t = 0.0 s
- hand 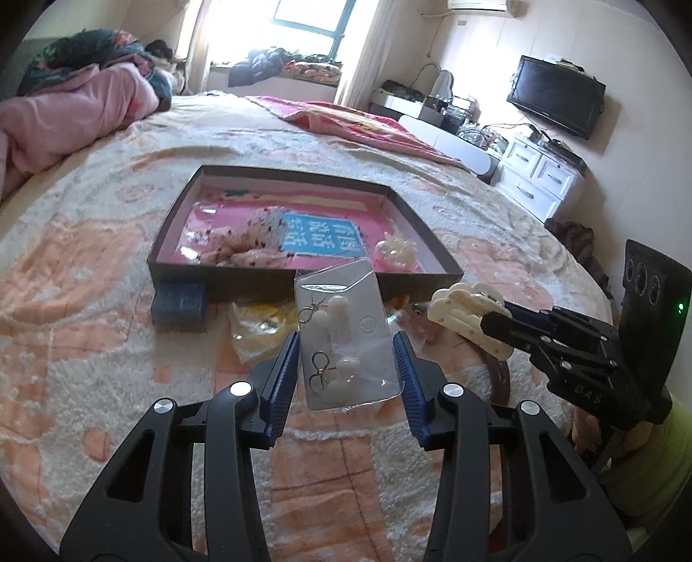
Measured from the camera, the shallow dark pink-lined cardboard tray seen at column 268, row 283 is 19.9 cm away.
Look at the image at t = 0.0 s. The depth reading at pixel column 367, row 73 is 226.4 cm.
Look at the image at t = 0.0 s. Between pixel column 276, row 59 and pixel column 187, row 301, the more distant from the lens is pixel column 276, row 59.
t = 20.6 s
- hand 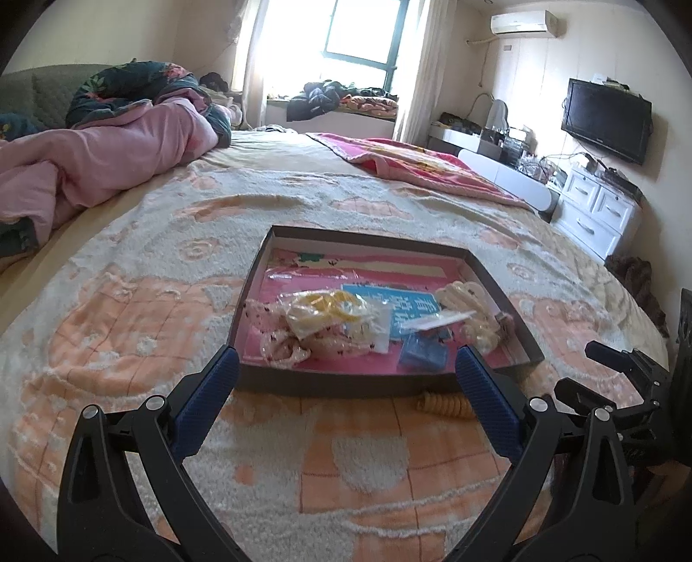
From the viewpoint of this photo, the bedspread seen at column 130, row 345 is 19.1 cm away.
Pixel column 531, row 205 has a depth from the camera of 148.5 cm.
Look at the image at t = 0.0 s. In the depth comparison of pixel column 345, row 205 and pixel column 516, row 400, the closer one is pixel column 516, row 400.
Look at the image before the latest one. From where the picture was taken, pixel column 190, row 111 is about 78.3 cm away.
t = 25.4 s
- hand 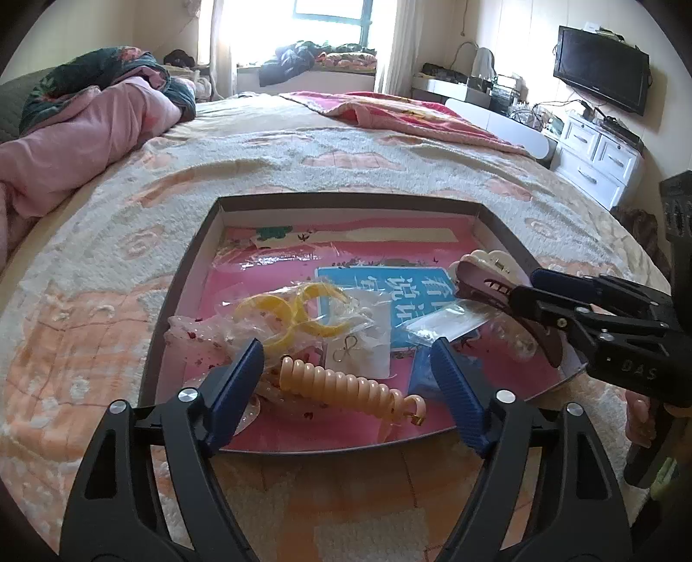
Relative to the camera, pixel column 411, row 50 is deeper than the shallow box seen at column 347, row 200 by 168.4 cm.
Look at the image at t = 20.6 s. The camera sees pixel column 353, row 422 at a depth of 18.1 cm.
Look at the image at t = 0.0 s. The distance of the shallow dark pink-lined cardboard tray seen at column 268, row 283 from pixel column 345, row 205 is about 23.5 cm.
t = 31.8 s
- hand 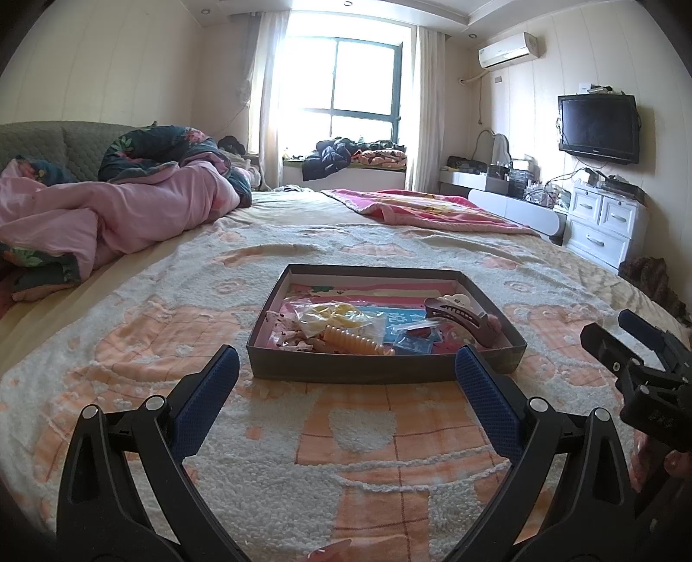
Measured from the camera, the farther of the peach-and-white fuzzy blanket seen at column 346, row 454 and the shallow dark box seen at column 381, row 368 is the shallow dark box.
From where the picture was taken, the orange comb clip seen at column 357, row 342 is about 26.1 cm away.
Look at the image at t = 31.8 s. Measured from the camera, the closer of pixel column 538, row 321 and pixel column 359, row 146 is pixel column 538, row 321.
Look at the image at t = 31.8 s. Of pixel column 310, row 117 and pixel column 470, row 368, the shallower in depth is pixel column 470, row 368.
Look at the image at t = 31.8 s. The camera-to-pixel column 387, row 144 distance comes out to 291.9 cm.
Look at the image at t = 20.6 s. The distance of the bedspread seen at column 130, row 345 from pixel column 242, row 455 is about 15.7 cm.
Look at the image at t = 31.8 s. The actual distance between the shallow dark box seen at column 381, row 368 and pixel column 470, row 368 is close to 14.9 cm.
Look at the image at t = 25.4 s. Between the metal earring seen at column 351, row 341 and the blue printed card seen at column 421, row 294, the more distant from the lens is the blue printed card.
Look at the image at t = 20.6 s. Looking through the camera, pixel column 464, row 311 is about 29.0 cm away.
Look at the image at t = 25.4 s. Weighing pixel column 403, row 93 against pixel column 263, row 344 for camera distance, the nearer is pixel column 263, row 344.
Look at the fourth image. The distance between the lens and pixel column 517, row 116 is 189.9 cm.
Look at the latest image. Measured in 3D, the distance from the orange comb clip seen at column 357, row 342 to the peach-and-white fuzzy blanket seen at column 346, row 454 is 11.6 cm.
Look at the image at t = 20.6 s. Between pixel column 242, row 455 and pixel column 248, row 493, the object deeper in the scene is pixel column 242, row 455.
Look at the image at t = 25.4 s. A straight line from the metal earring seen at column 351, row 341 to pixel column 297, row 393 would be 4.9 cm long.
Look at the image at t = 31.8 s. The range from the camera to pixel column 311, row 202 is 127.1 cm.
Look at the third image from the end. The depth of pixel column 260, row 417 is 17.1 cm.
